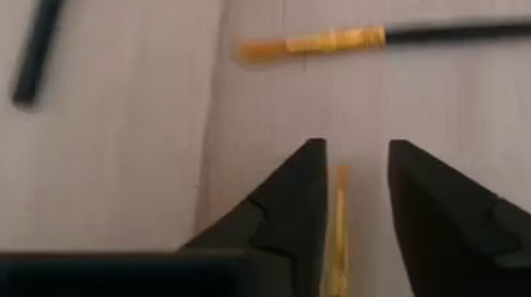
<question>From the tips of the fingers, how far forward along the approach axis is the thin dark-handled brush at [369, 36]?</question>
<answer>~30 mm</answer>
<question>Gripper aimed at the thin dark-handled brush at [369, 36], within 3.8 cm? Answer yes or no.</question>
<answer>yes</answer>
